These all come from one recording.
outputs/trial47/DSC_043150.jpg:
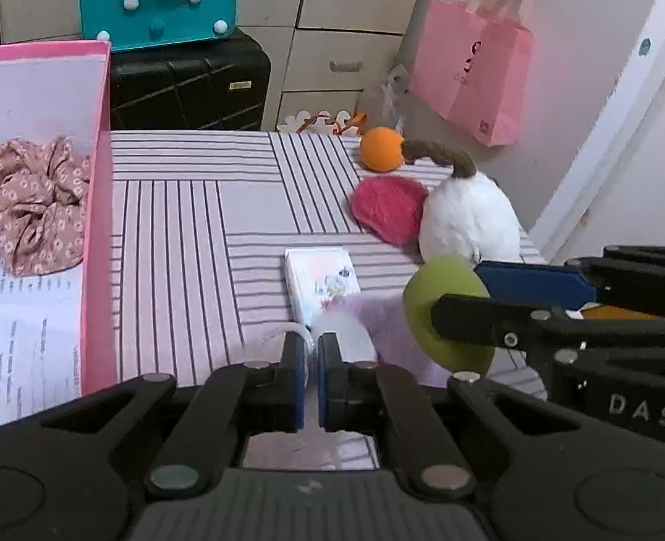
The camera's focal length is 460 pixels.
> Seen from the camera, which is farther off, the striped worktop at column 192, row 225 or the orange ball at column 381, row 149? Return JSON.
{"answer": "orange ball"}
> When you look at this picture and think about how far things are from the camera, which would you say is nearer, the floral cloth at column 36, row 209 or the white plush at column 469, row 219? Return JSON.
{"answer": "floral cloth"}
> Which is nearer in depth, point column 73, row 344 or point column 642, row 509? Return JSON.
{"answer": "point column 642, row 509"}
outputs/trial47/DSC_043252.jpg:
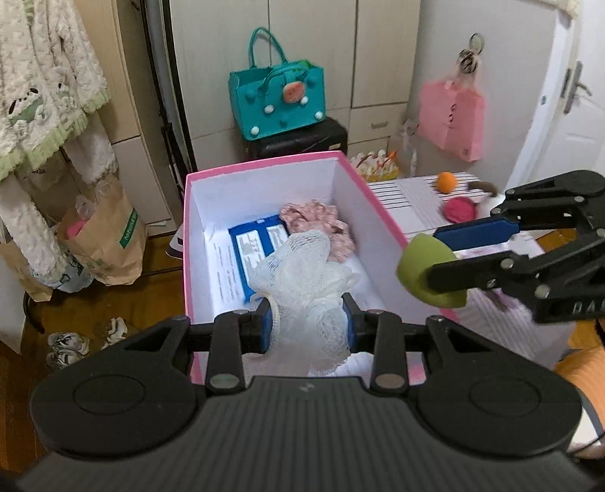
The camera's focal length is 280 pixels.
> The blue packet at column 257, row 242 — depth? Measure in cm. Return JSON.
{"answer_cm": 37.5}
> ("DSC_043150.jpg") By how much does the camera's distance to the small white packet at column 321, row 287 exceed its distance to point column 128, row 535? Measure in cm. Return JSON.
{"answer_cm": 23.6}
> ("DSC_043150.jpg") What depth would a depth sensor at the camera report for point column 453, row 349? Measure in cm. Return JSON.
{"answer_cm": 18.8}
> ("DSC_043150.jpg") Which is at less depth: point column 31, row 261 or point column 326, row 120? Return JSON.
{"answer": "point column 31, row 261"}
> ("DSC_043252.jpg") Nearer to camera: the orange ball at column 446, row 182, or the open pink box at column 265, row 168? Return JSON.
{"answer": "open pink box"}
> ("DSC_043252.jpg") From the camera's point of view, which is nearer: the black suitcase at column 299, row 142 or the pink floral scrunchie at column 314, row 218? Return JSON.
{"answer": "pink floral scrunchie"}
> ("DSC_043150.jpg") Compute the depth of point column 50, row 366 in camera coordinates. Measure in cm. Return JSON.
{"answer_cm": 21.2}
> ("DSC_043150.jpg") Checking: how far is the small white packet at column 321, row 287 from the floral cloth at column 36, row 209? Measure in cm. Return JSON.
{"answer_cm": 18.6}
